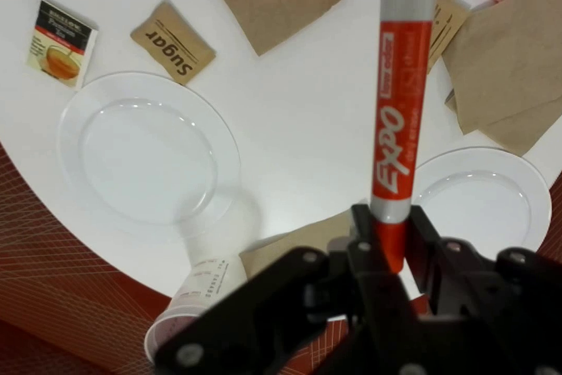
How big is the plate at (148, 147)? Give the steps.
True size ~ 18.3 cm
Opposite edges: (58, 129), (239, 183)
Size in the image = sqrt((239 - 58)**2 + (183 - 129)**2) = 189 px
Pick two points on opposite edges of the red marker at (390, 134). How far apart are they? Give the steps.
True size ~ 1.6 cm
Opposite edges: (375, 133), (418, 136)
Size in the image = sqrt((418 - 375)**2 + (136 - 133)**2) = 43 px
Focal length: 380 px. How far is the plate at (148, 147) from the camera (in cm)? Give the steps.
Distance from the camera = focal length * true size / size in the image = 380 * 18.3 / 189 = 36.8 cm
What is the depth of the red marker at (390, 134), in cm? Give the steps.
Distance from the camera = focal length * true size / size in the image = 380 * 1.6 / 43 = 14.1 cm
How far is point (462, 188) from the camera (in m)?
0.41
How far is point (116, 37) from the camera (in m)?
0.34
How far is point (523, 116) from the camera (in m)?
0.37
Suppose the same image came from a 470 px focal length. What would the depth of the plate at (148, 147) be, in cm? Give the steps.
Distance from the camera = focal length * true size / size in the image = 470 * 18.3 / 189 = 45.5 cm
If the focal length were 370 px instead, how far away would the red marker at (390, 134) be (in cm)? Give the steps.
Distance from the camera = focal length * true size / size in the image = 370 * 1.6 / 43 = 13.8 cm
